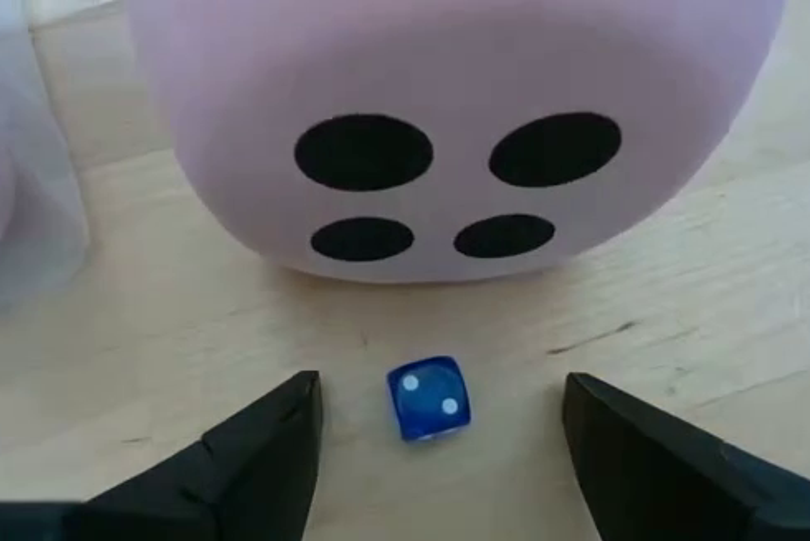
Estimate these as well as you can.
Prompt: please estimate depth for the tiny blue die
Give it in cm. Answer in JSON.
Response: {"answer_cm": 10.9}

